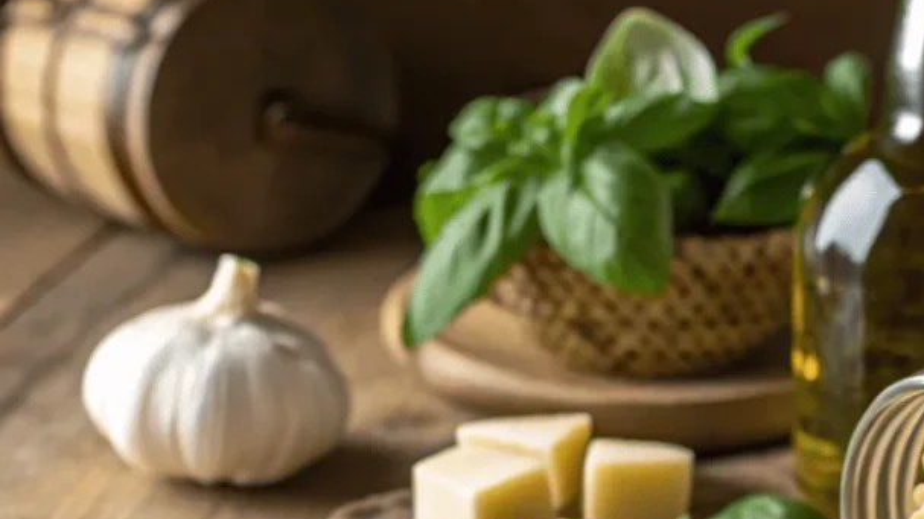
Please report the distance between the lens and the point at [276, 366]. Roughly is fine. ~78 cm
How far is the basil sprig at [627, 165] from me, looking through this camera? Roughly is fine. ~78 cm
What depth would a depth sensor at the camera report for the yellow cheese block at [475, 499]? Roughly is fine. ~74 cm
